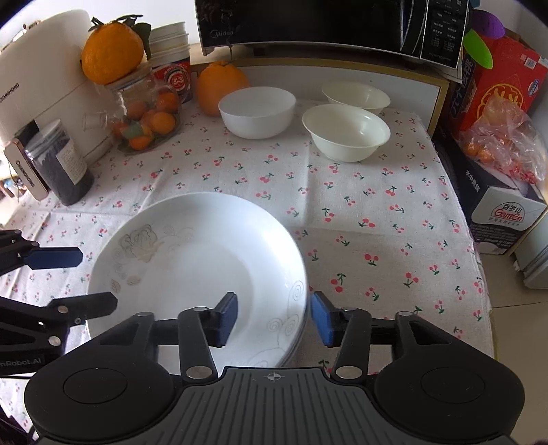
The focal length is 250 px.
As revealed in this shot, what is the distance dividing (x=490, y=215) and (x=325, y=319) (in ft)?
2.018

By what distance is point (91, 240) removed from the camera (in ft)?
0.841

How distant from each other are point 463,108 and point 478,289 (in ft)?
1.763

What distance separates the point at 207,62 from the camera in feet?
1.321

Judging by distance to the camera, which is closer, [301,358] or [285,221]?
[301,358]

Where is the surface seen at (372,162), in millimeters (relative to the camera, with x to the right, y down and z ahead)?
(130, -98, 315)

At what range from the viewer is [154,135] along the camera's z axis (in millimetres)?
350

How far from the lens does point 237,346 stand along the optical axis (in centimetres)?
15.6

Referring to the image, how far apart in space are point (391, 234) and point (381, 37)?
0.324m

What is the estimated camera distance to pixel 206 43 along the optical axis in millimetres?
331

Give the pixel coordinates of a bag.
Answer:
(503,147)

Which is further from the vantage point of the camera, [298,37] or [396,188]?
[298,37]

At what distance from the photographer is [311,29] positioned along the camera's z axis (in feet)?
0.995

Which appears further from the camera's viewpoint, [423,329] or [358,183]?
[358,183]

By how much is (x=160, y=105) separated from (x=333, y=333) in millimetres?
400

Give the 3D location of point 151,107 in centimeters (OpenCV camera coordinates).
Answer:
(-19.2, -20.1, 32.9)

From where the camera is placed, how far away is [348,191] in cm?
28.4

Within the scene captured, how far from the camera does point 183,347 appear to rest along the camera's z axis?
0.219 feet
